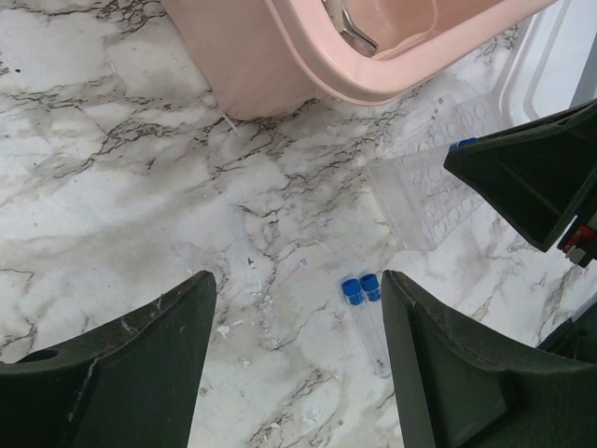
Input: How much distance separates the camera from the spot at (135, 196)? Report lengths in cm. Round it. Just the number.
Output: 24
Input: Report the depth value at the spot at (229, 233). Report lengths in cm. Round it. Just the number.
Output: 26
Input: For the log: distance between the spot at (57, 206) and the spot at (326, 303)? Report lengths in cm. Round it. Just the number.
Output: 18
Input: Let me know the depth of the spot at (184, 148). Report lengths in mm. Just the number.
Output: 249
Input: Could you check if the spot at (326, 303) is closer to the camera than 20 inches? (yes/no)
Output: yes
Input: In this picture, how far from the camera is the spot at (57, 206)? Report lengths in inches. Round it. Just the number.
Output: 9
